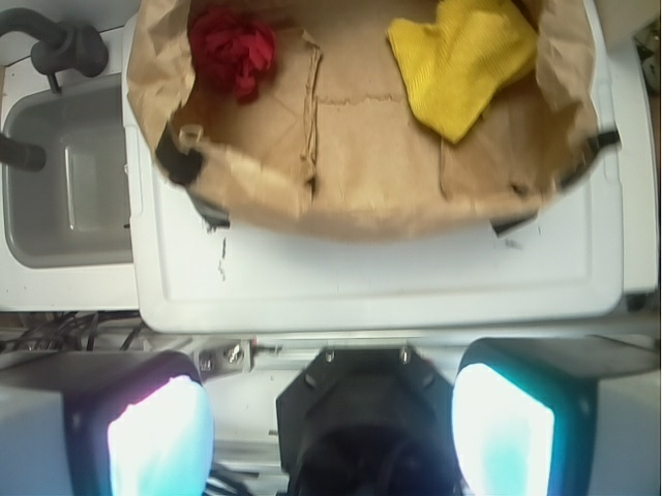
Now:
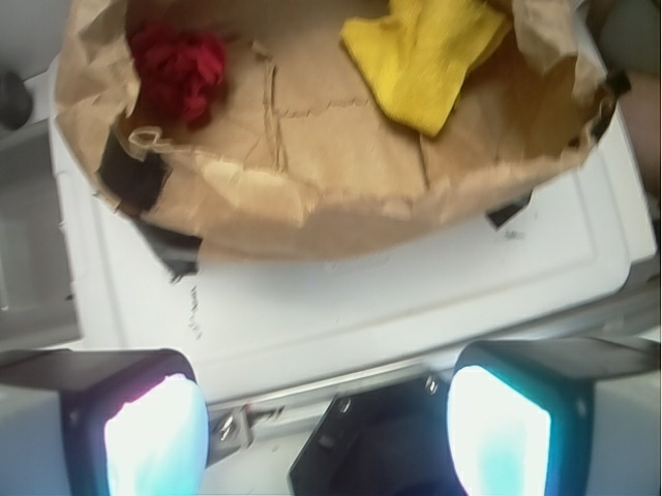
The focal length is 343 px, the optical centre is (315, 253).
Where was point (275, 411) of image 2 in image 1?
[274, 349]
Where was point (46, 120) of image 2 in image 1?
[119, 77]
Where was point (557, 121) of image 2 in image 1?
[557, 155]
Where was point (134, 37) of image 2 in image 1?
[199, 20]
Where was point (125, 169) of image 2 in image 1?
[175, 154]
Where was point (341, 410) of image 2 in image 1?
[327, 360]
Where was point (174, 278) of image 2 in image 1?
[210, 228]
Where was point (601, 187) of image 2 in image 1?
[611, 216]
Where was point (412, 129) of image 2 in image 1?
[436, 133]
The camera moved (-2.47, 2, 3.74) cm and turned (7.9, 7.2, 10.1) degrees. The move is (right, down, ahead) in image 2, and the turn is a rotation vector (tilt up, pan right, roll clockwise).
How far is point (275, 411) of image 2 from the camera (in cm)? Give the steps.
In image 1: (274, 349)
Lens distortion: small
With the camera's turn undone = (274, 349) rotated by (-7.9, -7.2, -10.1) degrees = (250, 415)
Shift in x = 250 - 275 = -25 px
Pixels from centre = 250 - 315 = -65 px
Depth = (focal length * move right - pixels from centre * move ahead) / shift = (343 * (-2.47) - (-65) * 3.74) / (-25) = (-847.21 - (-243.1)) / (-25) = -604.11 / (-25) = 24.2 cm
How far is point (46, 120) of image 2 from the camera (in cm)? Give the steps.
In image 1: (119, 77)
Lens distortion: too large to triangulate
Depth by eye ~ 26.4 cm
